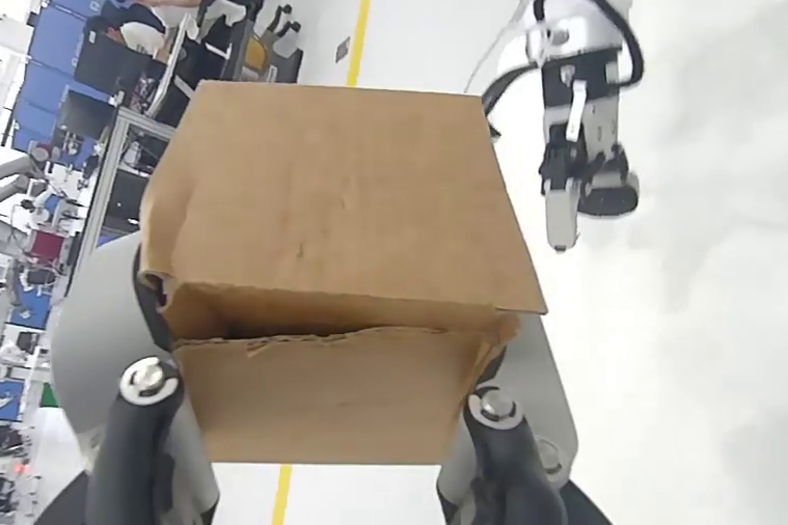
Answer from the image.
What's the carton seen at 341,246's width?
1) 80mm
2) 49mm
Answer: 1) 80mm
